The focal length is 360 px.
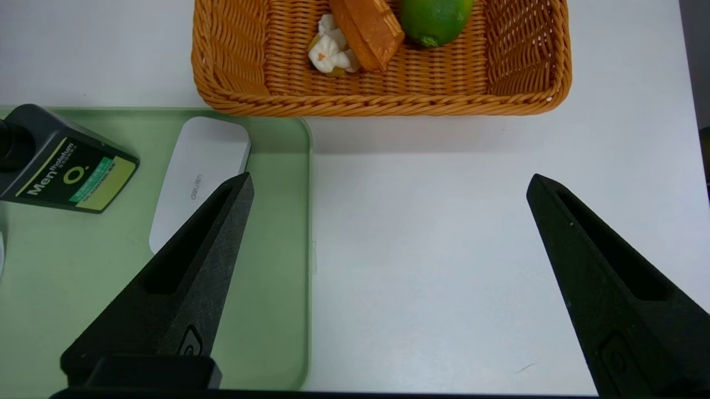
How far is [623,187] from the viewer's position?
0.365m

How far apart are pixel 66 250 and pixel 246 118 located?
0.204 m

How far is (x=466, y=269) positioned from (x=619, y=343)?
278 mm

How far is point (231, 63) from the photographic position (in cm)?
29.9

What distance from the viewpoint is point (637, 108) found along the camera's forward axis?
379mm

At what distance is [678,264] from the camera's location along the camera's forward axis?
0.354 meters

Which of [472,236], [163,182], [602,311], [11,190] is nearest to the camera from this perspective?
[602,311]

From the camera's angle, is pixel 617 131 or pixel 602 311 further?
pixel 617 131

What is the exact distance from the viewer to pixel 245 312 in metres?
0.327

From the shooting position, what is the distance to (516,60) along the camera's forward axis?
325 mm

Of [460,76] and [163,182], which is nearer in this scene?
[163,182]

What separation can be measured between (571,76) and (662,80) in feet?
0.642

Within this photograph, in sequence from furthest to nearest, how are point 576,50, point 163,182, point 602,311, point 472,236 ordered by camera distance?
point 576,50 > point 472,236 > point 163,182 > point 602,311

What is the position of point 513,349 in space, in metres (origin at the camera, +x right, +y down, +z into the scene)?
(0.145, 0.138, 0.334)

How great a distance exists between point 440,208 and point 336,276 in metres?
0.120

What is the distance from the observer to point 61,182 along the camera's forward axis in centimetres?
26.5

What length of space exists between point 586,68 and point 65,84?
0.537m

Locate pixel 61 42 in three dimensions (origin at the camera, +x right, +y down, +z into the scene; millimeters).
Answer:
(-298, -161, 359)

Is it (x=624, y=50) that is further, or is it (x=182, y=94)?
(x=624, y=50)

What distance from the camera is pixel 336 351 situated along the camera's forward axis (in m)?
0.327

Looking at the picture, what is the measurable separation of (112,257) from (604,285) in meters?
0.377

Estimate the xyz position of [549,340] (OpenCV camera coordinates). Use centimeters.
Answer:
(18.1, 13.1, 33.7)

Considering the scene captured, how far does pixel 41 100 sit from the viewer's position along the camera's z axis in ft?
1.145
